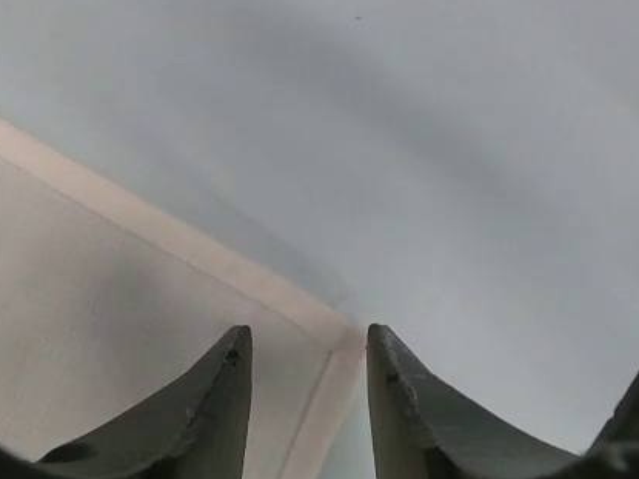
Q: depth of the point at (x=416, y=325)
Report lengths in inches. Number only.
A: 6.7
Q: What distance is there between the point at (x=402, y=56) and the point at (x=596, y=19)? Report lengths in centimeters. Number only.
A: 5.9
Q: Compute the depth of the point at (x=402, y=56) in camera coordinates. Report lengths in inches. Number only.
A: 6.7
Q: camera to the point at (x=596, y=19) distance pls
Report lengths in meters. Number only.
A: 0.177
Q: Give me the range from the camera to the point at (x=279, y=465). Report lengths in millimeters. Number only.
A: 167
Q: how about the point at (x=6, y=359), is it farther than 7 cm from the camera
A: yep
